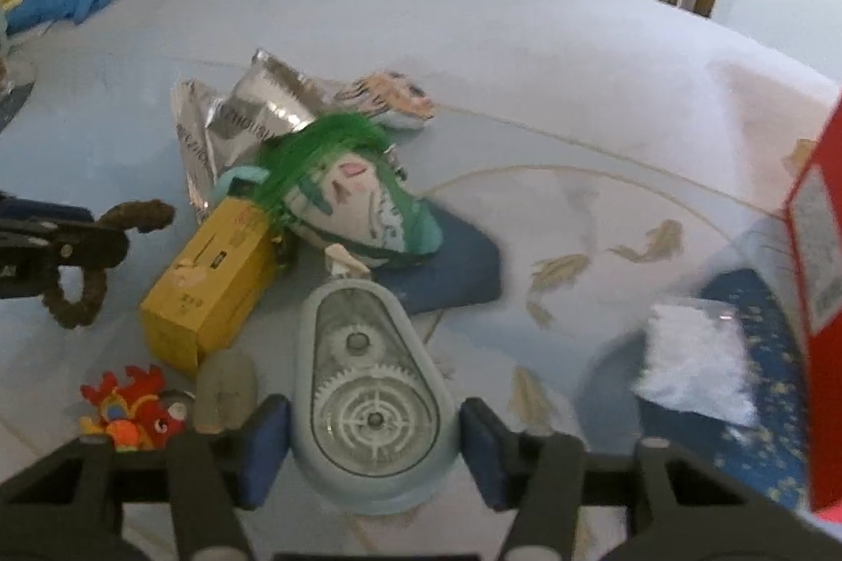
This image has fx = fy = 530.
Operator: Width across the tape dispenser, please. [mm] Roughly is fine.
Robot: ~41 millimeters
